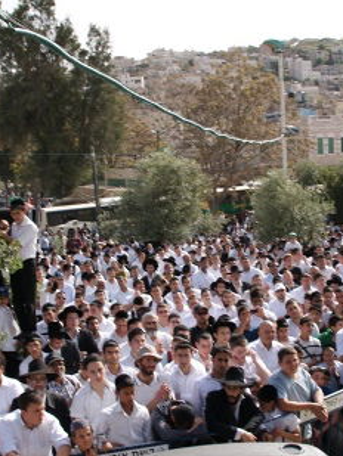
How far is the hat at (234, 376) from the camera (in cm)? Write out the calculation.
Edges: (220, 380), (253, 382)
Actual size ≈ 28.0 cm
Apparent size = sqrt((253 - 220)^2 + (382 - 380)^2) = 33 px
Focal length ≈ 710 px
Depth = focal length * actual size / apparent size = 710 * 28.0 / 33 = 602.4 cm
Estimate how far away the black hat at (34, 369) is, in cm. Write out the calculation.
Edges: (21, 374), (47, 374)
Actual size ≈ 22.3 cm
Apparent size = 47 - 21 = 26 px
Depth = focal length * actual size / apparent size = 710 * 22.3 / 26 = 609.0 cm
